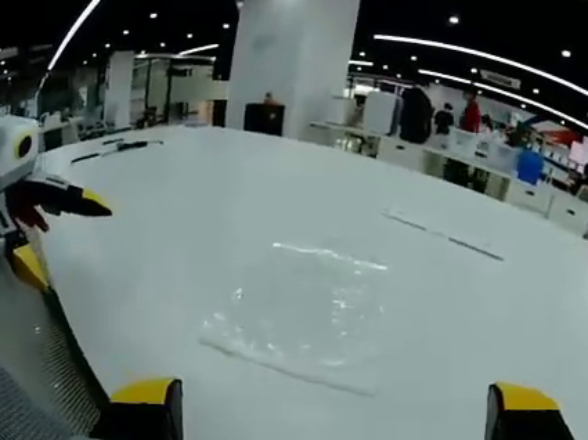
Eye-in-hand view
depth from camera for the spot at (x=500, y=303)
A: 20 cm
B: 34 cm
B

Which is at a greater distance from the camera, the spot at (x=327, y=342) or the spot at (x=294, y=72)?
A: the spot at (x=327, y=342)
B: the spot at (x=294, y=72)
B

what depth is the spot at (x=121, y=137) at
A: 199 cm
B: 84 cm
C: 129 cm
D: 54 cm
C

